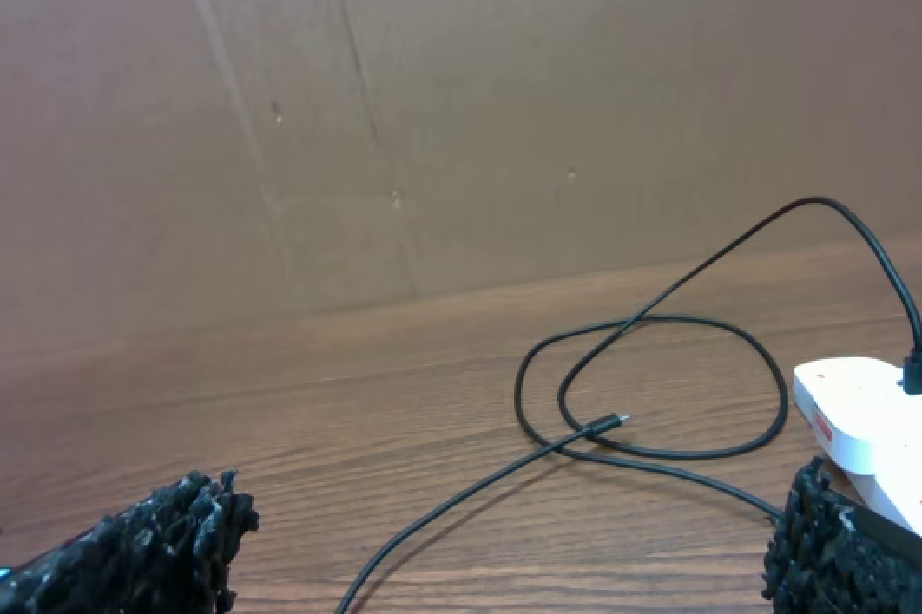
How far forward is the white elongated plastic power strip at (895, 437), measured from the fingertips along where the gripper points? Answer in centimetres. Format: JSON
Answer: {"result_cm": 14.3}
How far forward is the connector at (919, 370), measured from the fingertips along where the gripper points? Answer in centimetres. Format: JSON
Answer: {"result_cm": 16.2}
What's the lateral misalignment of the connector at (919, 370) relative to the jaws? Answer in centimetres. Format: JSON Positive means right.
Answer: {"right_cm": 19.7}
Find the left/right offset of the white elongated plastic power strip at (895, 437) relative to the tips of the gripper. Answer in centimetres. Format: JSON Use signs: + is right.
Answer: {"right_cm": 18.1}
